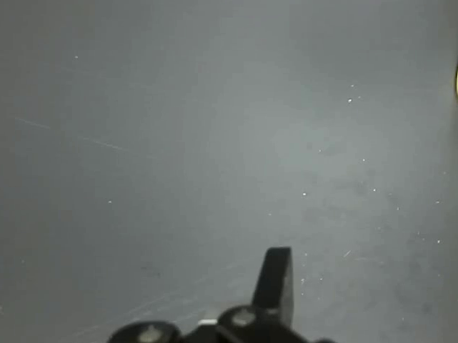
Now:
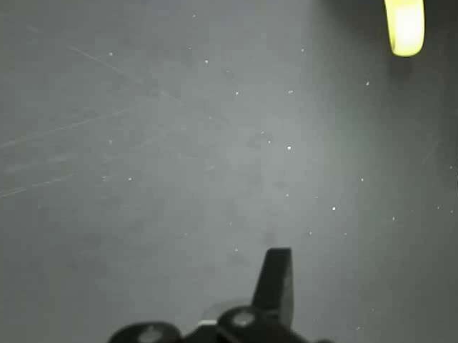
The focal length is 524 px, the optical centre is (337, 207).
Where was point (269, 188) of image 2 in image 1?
[424, 271]
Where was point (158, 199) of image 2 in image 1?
[342, 289]
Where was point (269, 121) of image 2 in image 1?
[422, 224]
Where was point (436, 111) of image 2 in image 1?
out of view
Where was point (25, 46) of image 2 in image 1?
[242, 195]
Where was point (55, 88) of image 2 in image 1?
[264, 222]
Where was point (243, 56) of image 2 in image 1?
[401, 182]
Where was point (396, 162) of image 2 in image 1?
out of view
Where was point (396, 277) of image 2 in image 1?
out of view
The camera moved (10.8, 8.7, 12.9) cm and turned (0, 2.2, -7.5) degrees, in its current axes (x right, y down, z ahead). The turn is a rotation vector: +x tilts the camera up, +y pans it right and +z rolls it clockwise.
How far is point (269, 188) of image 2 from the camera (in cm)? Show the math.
In image 1: (424, 271)
Lens distortion: small
Without the rotation = (424, 271) rotated by (0, -2.2, 7.5) degrees = (394, 280)
Parallax in x = 394 - 269 = 125 px
Pixels from centre = 394 - 337 = 57 px
Depth = (focal length × move right - pixels from centre × move ahead) / parallax = (524 × 10.8 - 57 × 12.9) / 125 = (5659.2 - 735.3) / 125 = 4923.9 / 125 = 39.4 cm
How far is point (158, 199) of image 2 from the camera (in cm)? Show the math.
In image 1: (342, 289)
Lens distortion: small
Without the rotation = (342, 289) rotated by (0, -2.2, 7.5) degrees = (311, 288)
Parallax in x = 311 - 158 = 153 px
Pixels from centre = 311 - 337 = -26 px
Depth = (focal length × move right - pixels from centre × move ahead) / parallax = (524 × 10.8 - (-26) × 12.9) / 153 = (5659.2 - (-335.4)) / 153 = 5994.6 / 153 = 39.2 cm
